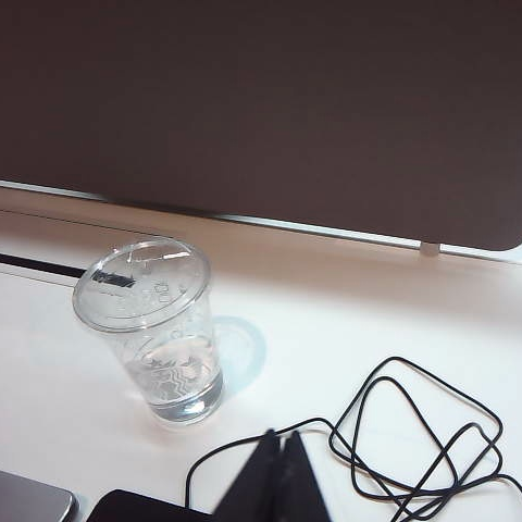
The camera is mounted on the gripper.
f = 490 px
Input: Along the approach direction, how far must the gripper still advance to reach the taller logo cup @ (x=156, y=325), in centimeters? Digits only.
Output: 19.5
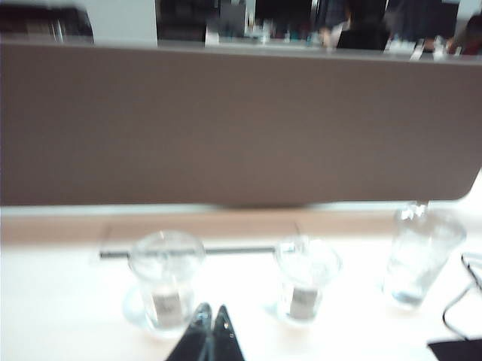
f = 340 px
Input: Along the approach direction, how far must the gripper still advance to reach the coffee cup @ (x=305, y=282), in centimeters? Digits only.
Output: 25.7
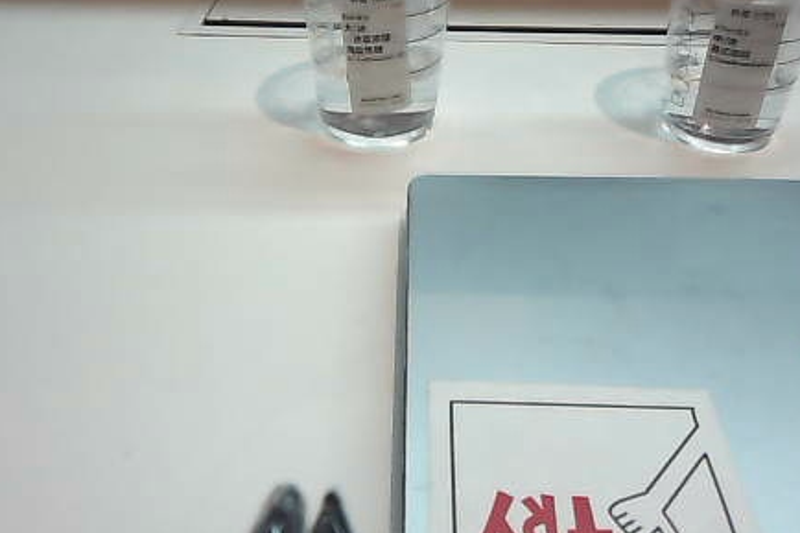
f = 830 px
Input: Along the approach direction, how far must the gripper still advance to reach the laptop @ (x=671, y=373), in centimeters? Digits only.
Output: 15.3
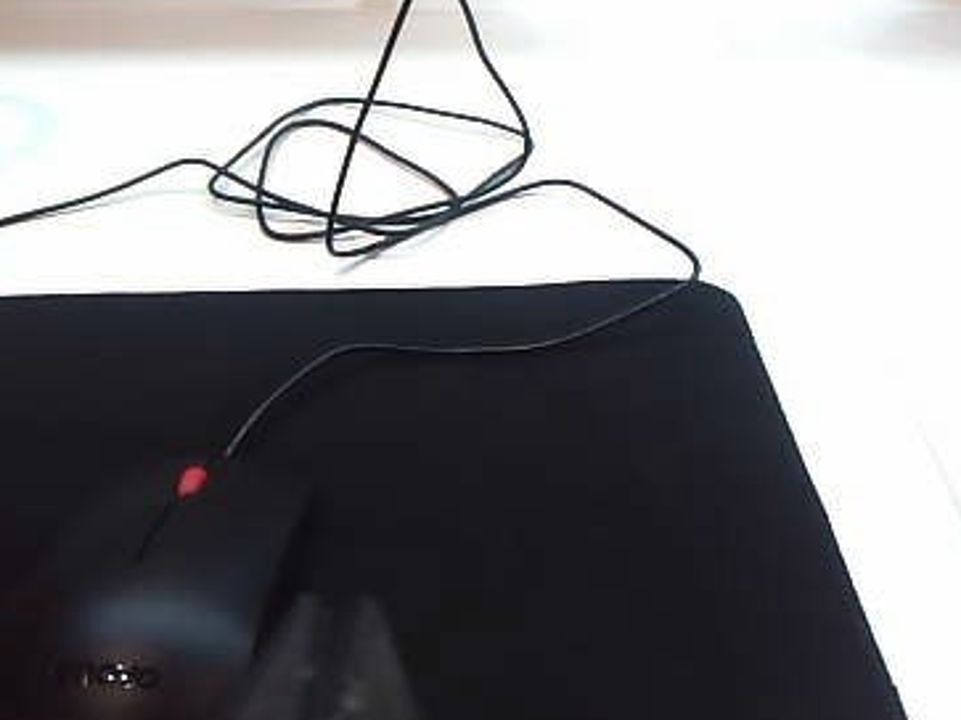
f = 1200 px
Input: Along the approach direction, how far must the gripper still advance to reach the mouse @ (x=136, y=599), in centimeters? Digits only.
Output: 11.5
